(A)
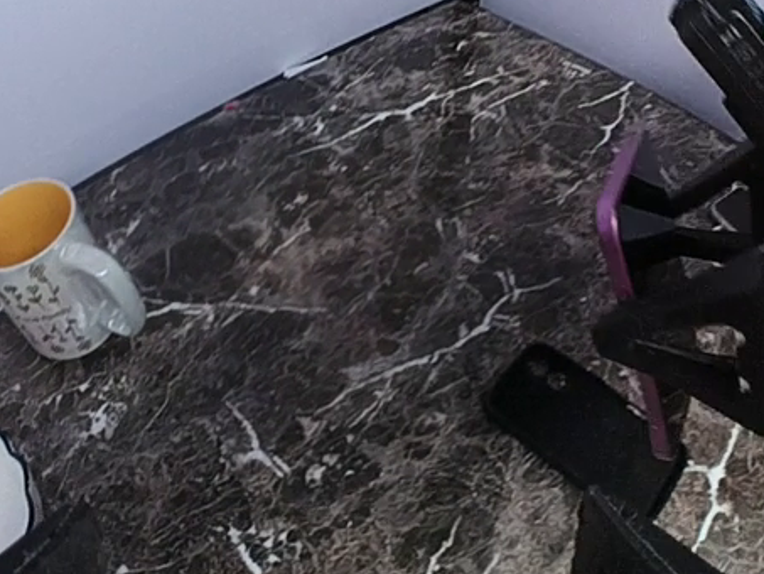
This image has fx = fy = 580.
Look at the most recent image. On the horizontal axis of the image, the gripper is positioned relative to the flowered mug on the right.
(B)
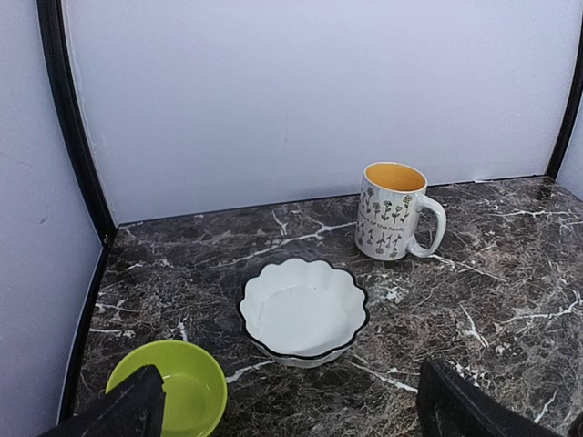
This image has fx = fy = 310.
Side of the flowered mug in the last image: right.
